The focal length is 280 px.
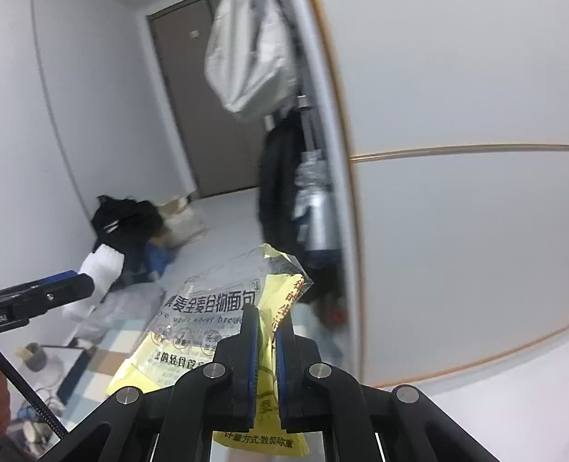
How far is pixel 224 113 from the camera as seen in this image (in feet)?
7.860

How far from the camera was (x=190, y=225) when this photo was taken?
1.823 m

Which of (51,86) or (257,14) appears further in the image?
(51,86)

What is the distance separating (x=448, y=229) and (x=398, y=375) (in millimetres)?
403

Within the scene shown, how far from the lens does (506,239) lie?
395 millimetres

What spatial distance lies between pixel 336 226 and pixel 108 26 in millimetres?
2368

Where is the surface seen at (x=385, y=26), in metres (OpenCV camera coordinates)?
(0.131, -0.257, 0.270)

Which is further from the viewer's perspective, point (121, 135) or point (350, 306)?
point (121, 135)

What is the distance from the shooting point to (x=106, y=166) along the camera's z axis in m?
1.522

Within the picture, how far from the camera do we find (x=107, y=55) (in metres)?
1.487

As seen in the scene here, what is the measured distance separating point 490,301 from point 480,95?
40.8 centimetres

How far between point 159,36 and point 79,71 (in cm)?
116.5

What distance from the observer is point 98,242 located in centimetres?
126.5

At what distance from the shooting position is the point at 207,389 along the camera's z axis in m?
0.067

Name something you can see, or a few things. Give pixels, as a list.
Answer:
- crinkled yellow-clear bread bag [210,322]

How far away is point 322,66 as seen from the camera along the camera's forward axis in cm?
30.3

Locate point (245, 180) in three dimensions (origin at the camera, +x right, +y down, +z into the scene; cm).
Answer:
(-37.9, -49.3, 269.9)

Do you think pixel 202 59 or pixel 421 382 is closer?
pixel 421 382
